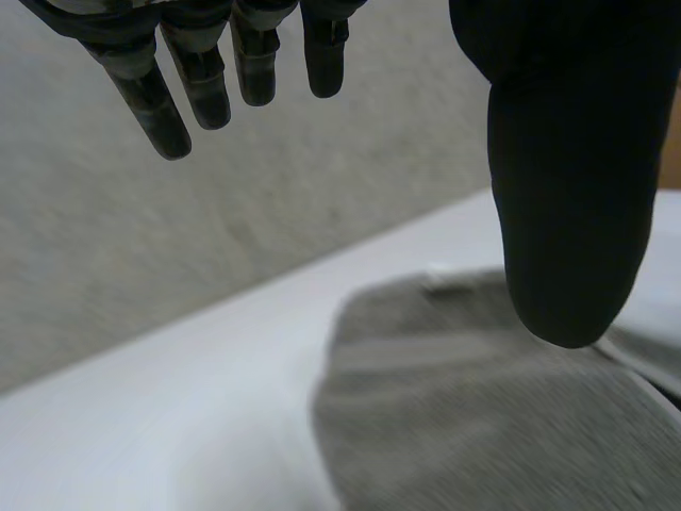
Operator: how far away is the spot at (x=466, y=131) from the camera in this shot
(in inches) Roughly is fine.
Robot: Roughly 36 inches
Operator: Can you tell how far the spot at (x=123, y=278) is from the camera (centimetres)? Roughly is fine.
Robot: Roughly 65 centimetres
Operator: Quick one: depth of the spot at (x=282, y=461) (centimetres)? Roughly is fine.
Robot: Roughly 35 centimetres
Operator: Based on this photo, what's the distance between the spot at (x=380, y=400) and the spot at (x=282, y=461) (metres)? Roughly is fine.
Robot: Roughly 0.10 metres
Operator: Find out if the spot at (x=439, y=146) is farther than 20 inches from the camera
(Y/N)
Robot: Y
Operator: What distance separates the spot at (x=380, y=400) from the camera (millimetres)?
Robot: Roughly 322 millimetres
